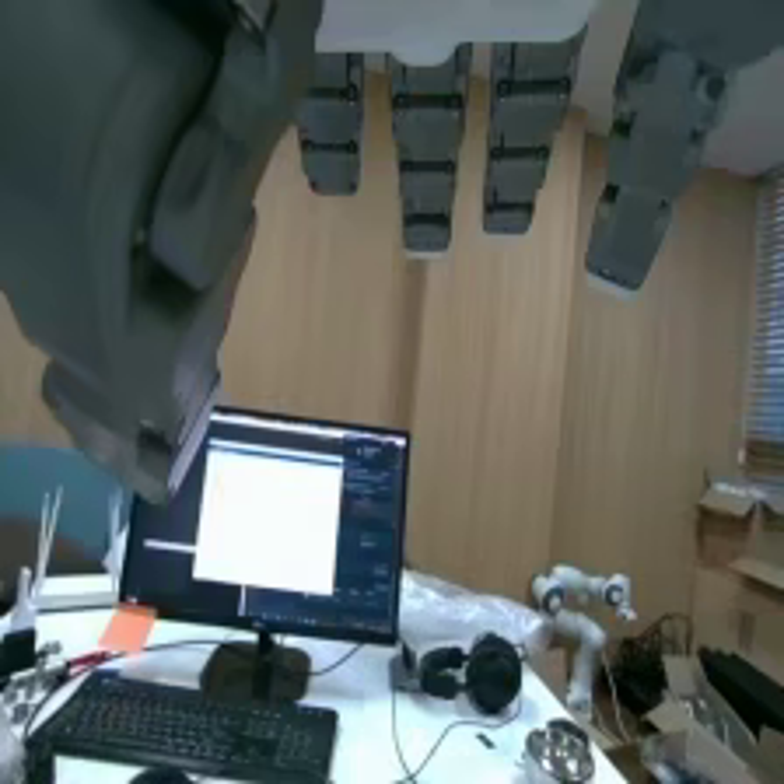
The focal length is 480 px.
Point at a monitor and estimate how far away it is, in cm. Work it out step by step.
Pixel: (278, 523)
Edges: (130, 516), (401, 553)
Size in pixels = √((401 - 130)² + (553 - 516)²) = 274 px
True size ≈ 54.5 cm
Depth = focal length · true size / size in pixels = 480 · 54.5 / 274 = 95.5 cm
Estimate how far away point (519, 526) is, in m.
2.73
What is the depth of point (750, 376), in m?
3.25
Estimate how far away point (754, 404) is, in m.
3.19
